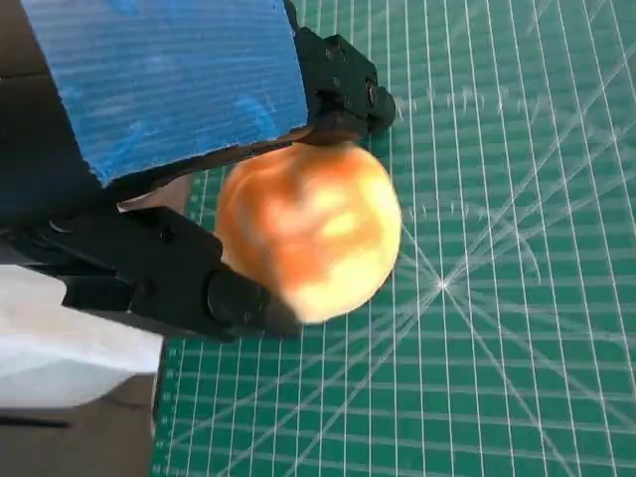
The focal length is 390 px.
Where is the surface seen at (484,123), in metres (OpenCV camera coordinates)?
(0.074, -0.052, 0.171)

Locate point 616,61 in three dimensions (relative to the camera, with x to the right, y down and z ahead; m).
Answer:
(0.126, -0.075, 0.162)

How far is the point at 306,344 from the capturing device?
0.165 meters

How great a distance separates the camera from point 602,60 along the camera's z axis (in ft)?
0.537

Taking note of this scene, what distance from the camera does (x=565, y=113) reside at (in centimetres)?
16.2

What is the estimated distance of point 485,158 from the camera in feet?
0.546

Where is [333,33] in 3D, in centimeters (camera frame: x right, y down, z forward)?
(0.9, -11.5, 21.5)

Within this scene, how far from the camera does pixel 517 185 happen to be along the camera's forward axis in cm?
15.9

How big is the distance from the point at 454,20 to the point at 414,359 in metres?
0.164

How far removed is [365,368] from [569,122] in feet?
0.431

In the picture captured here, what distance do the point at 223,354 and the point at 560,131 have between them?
0.568ft

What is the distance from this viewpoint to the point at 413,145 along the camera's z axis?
179mm

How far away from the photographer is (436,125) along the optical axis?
0.584 feet

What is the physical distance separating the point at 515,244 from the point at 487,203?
2.0 centimetres

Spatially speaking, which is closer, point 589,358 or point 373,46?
point 589,358

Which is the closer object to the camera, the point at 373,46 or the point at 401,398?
the point at 401,398

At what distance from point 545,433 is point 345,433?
0.069 metres

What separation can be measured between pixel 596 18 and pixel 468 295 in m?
0.137

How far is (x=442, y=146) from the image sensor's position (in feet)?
0.572

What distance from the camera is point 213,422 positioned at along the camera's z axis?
0.166 m

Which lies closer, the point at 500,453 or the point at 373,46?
the point at 500,453
